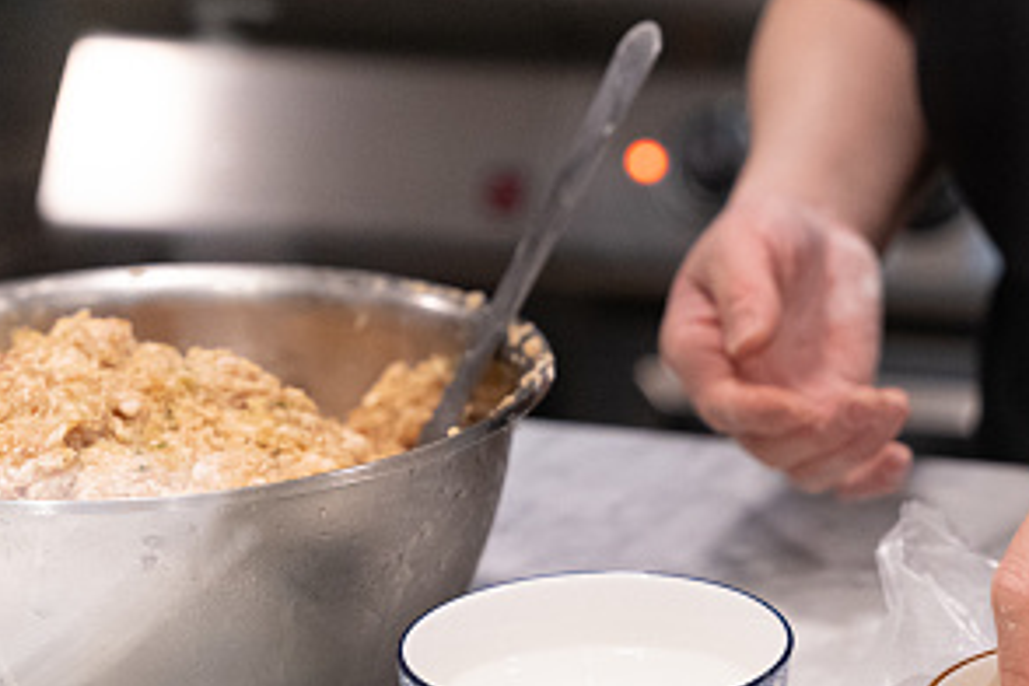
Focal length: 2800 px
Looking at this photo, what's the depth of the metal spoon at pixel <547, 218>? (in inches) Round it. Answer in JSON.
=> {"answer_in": 38}
